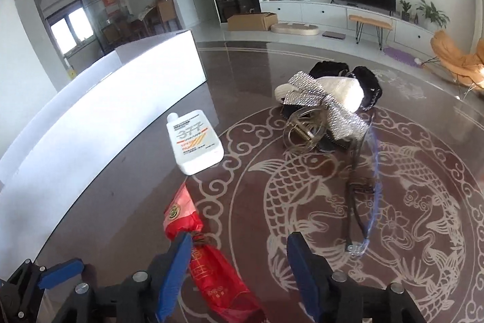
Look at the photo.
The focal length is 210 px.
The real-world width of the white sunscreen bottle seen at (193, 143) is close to 4.9cm.
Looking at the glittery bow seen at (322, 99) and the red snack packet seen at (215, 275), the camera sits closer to the red snack packet.
